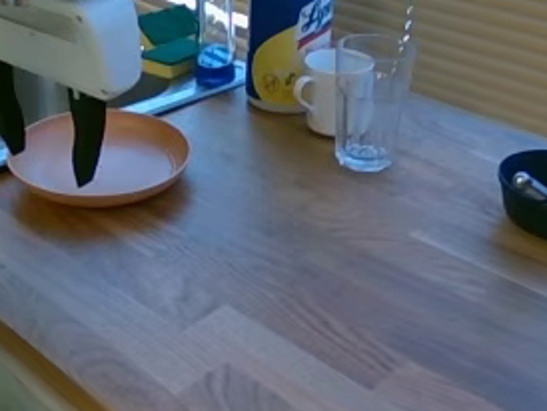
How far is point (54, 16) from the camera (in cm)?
57.2
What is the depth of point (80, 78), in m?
0.58
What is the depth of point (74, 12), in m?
0.54
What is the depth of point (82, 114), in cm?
61.2
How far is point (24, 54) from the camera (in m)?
0.61
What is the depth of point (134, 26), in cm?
56.4
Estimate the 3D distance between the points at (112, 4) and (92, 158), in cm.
14.5
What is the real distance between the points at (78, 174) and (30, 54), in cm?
10.5
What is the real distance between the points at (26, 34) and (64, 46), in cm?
4.1
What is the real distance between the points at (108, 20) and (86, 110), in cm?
8.7
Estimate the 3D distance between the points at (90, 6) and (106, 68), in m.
0.04
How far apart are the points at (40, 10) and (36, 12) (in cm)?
0.5
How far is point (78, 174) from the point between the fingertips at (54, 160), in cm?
4.5
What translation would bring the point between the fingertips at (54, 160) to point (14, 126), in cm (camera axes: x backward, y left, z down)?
-0.3, 3.6, -3.0
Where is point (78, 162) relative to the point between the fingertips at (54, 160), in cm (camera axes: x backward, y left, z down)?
4.0, -2.9, 0.5
